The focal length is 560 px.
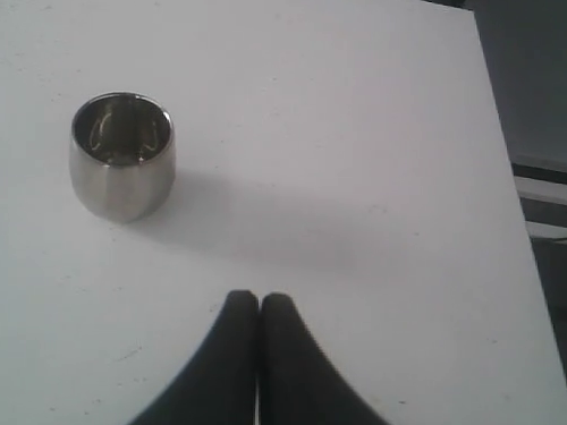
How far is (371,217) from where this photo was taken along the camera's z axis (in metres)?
0.469

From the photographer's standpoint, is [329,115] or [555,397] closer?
[555,397]

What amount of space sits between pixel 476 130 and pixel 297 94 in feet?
0.590

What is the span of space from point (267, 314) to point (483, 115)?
518 millimetres

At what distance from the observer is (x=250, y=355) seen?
9.6cm

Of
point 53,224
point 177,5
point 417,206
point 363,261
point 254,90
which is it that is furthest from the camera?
point 177,5

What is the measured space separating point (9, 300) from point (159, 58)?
0.265 m

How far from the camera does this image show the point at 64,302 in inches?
14.83

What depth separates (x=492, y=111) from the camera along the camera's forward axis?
57.7 cm

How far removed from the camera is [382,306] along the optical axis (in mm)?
424

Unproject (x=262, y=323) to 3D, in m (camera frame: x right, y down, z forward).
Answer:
(-0.004, 0.021, 0.105)

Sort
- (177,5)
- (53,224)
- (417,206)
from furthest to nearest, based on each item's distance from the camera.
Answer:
(177,5)
(417,206)
(53,224)

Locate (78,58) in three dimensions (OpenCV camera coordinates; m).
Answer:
(-0.188, -0.142, 0.504)

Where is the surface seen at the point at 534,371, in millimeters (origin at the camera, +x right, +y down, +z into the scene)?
(181, 114, 420)

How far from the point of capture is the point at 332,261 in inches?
17.22

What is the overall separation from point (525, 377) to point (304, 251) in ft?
0.591

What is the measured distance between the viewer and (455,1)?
101.6cm

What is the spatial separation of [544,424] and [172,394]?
0.390 m

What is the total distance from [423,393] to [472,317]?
0.252 feet

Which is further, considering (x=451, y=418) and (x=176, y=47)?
(x=176, y=47)

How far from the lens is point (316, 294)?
418 mm

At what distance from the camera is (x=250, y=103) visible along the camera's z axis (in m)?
0.515
